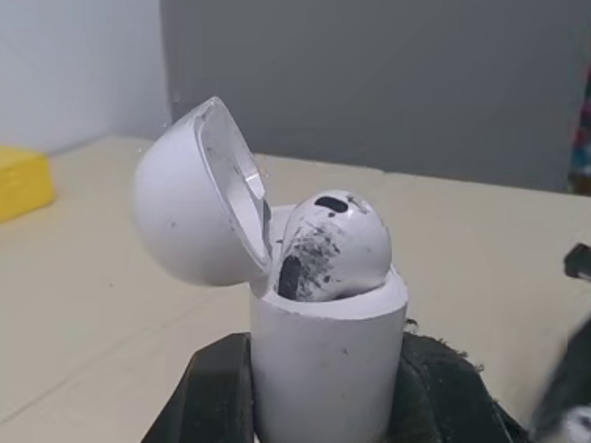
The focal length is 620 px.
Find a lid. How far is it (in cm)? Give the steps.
Pixel: (201, 212)
Opposite edges: (166, 132), (237, 282)
Apparent size = √((237 − 166)² + (282 − 132)²) = 166 px
Physical size ≈ 1.9 cm
Depth = focal length × physical size ÷ apparent size = 620 × 1.9 ÷ 166 = 7.1 cm
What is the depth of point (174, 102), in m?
0.861
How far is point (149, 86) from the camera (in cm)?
83.3
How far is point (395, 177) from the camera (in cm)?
59.2
